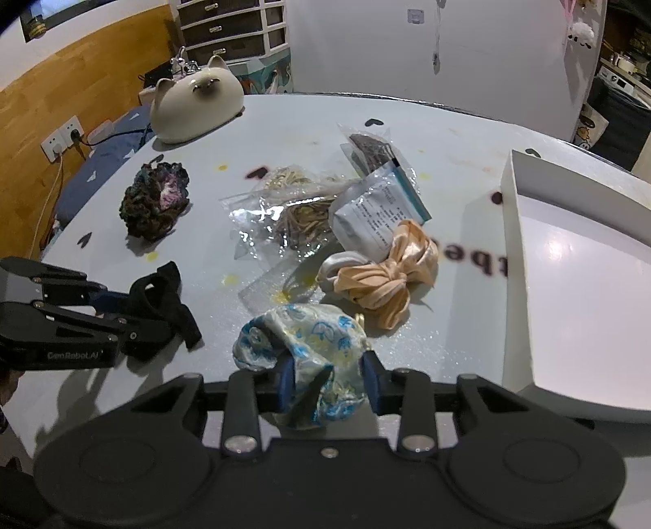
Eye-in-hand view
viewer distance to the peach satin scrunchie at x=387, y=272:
21.7 cm
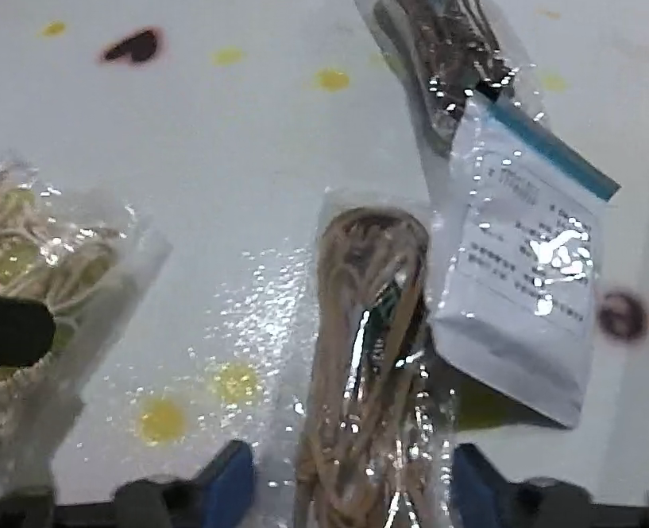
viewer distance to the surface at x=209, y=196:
21.9 cm
